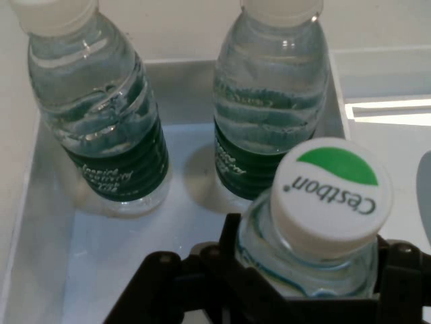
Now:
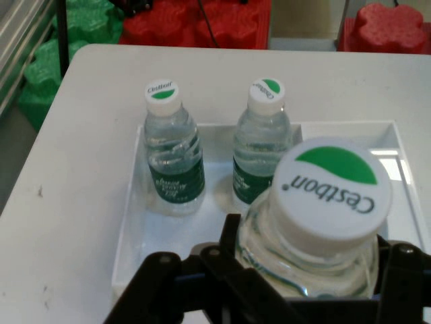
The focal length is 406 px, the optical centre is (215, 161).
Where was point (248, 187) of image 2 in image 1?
[243, 172]
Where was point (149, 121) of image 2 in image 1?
[34, 54]
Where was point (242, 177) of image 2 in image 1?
[232, 155]
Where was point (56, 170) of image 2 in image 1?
out of view
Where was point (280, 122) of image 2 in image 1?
[309, 47]
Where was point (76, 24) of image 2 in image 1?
out of view
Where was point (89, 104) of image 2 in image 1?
out of view
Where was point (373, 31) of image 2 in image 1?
out of view
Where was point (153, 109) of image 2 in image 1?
[30, 23]
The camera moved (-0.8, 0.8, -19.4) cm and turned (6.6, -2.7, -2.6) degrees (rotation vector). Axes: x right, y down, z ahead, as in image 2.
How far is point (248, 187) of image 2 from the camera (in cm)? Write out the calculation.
In image 1: (243, 172)
Lens distortion: small
Corrected for the turn = (243, 172) rotated by (-6.6, 2.7, 2.6) degrees = (261, 221)
Disparity in y = 221 − 187 = 34 px
Pixels from centre = 221 − 161 = 60 px
Depth = (focal length × move down − pixels from centre × move ahead) / disparity = (406 × 0.8 − 60 × (-19.4)) / 34 = (324.8 − (-1164)) / 34 = 1488.8 / 34 = 43.8 cm
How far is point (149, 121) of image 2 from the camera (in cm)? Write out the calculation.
In image 1: (34, 54)
Lens distortion: small
Corrected for the turn = (34, 54) rotated by (-6.6, 2.7, 2.6) degrees = (64, 97)
Disparity in x = 64 − 149 = -85 px
Pixels from centre = 64 − 215 = -151 px
Depth = (focal length × move right − pixels from centre × move ahead) / disparity = (406 × (-0.8) − (-151) × (-19.4)) / (-85) = (-324.8 − 2929.4) / (-85) = -3254.2 / (-85) = 38.3 cm
